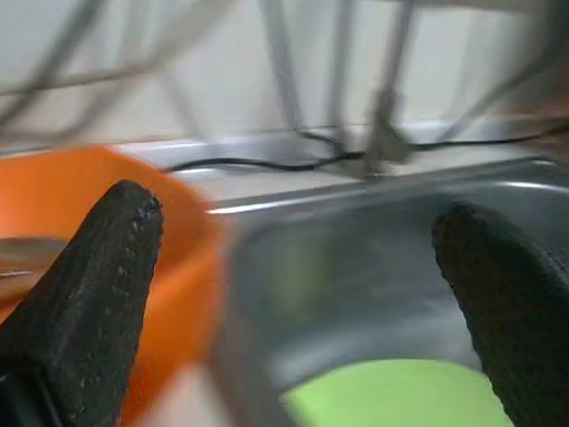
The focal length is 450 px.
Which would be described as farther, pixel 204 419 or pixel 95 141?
pixel 95 141

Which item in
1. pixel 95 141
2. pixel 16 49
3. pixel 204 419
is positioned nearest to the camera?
pixel 204 419

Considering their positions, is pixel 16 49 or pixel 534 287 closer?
pixel 534 287

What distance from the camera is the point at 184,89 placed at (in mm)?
391

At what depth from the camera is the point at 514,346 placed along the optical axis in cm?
7.7

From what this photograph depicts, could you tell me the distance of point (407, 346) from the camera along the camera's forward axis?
0.463 m

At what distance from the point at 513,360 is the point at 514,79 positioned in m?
0.641

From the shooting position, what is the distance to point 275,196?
1.302 feet

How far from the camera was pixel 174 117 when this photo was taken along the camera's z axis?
0.399 m

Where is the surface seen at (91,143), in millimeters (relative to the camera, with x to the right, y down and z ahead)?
(-168, -61, 369)

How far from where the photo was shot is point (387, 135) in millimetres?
424

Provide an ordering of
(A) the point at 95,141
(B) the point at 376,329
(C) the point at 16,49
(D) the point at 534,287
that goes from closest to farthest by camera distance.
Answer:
(D) the point at 534,287 < (C) the point at 16,49 < (A) the point at 95,141 < (B) the point at 376,329

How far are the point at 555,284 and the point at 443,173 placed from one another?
45.2cm

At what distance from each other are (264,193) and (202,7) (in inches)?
6.79

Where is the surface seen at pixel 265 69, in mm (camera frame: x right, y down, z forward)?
(-18, -142, 422)

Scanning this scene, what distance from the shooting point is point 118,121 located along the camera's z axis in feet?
1.226

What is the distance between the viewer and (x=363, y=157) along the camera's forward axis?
0.477 m

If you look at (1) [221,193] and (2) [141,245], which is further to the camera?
(1) [221,193]

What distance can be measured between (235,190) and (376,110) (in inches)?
6.63

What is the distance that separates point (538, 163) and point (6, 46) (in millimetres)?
587

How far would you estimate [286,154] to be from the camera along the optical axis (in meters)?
0.461

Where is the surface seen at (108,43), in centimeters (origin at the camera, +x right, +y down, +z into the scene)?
(-14.0, -13.6, 33.4)

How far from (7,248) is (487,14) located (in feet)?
1.837
